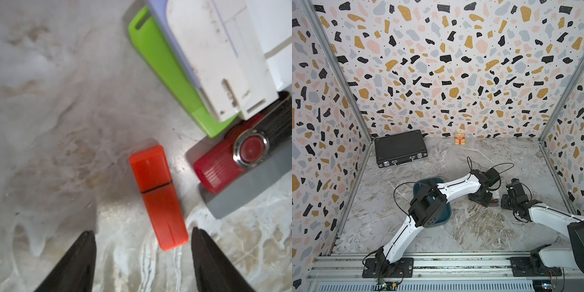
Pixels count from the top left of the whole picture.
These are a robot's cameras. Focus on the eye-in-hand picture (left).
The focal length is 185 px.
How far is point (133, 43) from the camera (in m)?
0.069
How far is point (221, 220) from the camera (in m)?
0.105
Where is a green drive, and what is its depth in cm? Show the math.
Location: (158, 63)
Endpoints: (133, 18), (223, 129)
Size in pixels = sqrt((223 - 133)^2 + (129 - 18)^2) = 143 px
True size ≈ 5.5 cm
Depth = focal length * true size / size in pixels = 185 * 5.5 / 143 = 7.1 cm
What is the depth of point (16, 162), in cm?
8.0
